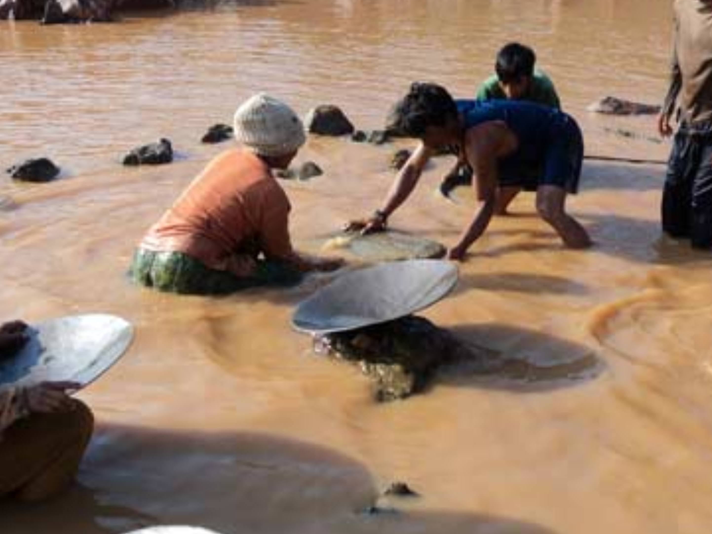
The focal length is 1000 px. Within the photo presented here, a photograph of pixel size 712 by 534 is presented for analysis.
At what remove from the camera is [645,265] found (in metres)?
5.55

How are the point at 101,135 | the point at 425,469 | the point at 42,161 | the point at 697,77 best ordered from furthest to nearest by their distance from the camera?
the point at 101,135 > the point at 42,161 > the point at 697,77 > the point at 425,469

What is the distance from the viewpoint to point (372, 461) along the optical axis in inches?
139

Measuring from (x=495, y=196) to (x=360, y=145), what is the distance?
2934 mm

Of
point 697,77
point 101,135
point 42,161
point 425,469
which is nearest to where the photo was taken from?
point 425,469

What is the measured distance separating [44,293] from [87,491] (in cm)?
195

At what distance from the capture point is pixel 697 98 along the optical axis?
5.47m

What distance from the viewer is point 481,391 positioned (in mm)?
4037

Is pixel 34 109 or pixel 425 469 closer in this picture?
pixel 425 469

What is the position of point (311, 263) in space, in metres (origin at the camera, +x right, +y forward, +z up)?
(-0.23, 5.21, 0.02)

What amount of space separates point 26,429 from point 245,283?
203 cm

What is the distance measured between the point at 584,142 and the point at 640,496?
17.2 ft

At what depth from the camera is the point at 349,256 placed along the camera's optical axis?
5.55 m

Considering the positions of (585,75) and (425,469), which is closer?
(425,469)

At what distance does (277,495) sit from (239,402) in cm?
70

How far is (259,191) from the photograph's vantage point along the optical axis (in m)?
4.69

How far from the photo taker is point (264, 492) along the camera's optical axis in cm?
339

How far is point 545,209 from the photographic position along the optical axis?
560 cm

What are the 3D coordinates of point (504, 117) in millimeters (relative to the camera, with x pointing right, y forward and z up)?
(817, 5481, 824)

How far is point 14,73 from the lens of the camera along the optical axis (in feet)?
37.6

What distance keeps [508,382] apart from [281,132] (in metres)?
1.57

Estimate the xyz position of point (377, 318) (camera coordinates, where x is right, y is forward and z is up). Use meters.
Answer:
(0.09, 4.04, -0.21)

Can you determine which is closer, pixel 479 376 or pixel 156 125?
pixel 479 376
